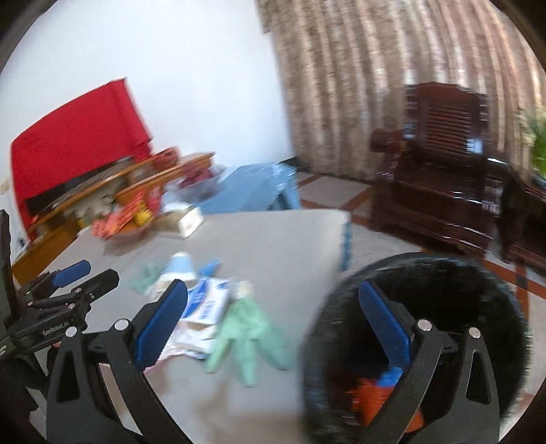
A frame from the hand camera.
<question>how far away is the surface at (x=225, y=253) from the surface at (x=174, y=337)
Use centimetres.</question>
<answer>23.3 cm</answer>
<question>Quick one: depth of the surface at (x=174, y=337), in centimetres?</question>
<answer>23.2 cm</answer>
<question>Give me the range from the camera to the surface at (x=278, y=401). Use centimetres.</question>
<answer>17.0 cm</answer>
